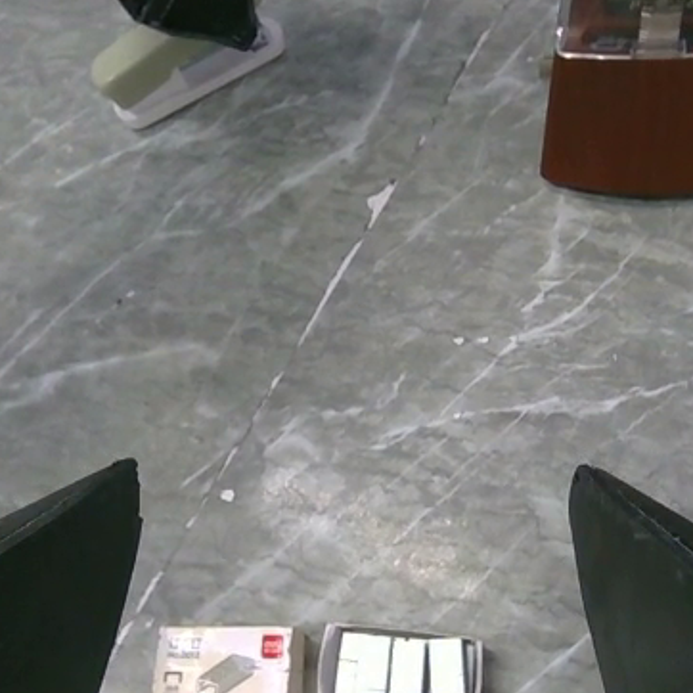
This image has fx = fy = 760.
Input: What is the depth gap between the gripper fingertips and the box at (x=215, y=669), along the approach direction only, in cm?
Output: 1.9 centimetres
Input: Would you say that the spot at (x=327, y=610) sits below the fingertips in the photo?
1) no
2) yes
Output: 2) yes
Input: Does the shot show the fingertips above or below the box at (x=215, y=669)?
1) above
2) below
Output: 1) above
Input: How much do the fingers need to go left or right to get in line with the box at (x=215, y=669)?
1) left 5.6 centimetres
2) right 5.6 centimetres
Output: 1) left 5.6 centimetres
